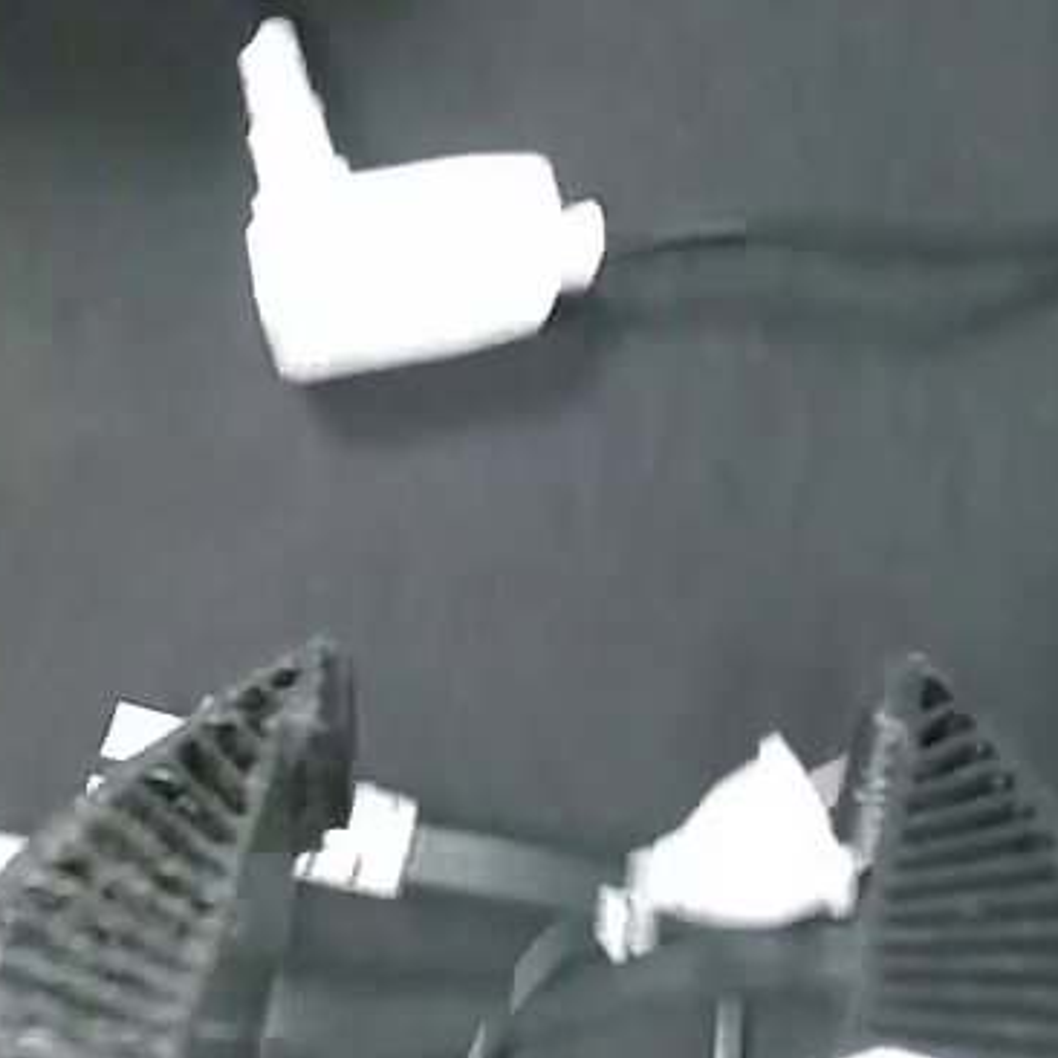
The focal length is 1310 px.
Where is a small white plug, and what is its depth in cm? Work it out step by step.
Location: (440, 255)
Opposite edges: (257, 200), (557, 190)
Size in the image = sqrt((557 - 257)^2 + (200 - 190)^2) = 300 px
True size ≈ 5.0 cm
Depth = focal length * true size / size in the image = 1310 * 5.0 / 300 = 21.8 cm
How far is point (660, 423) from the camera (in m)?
0.23
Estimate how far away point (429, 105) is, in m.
0.25
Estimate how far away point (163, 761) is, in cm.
11.0
